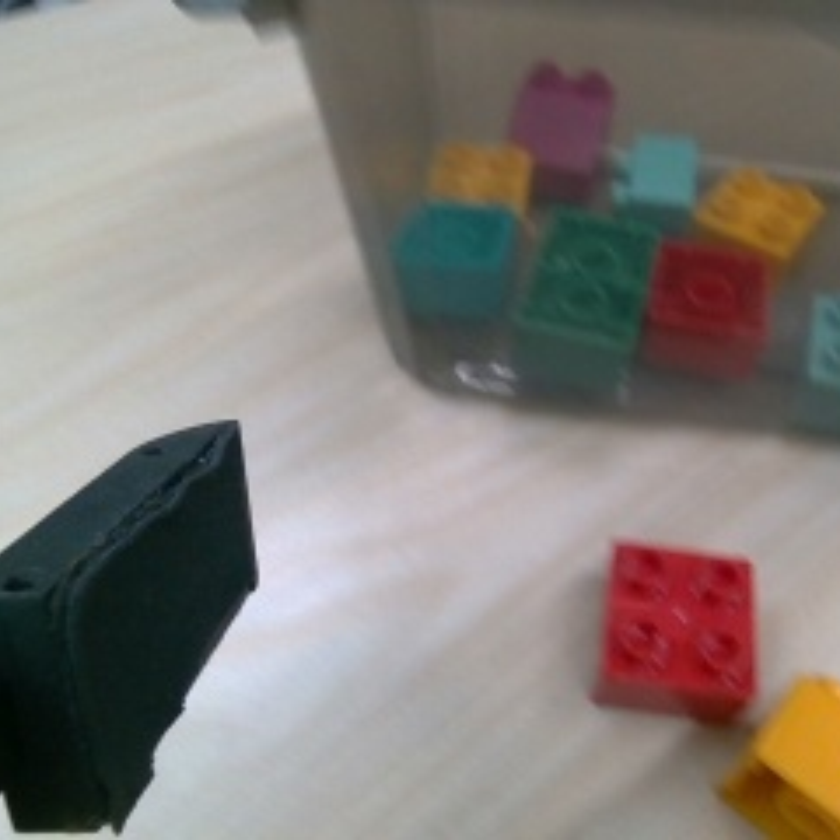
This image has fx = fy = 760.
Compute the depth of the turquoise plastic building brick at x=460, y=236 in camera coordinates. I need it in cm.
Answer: 16.5 cm
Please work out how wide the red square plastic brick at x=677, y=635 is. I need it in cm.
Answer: 3.0 cm
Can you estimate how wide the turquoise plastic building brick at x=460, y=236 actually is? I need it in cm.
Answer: 2.7 cm
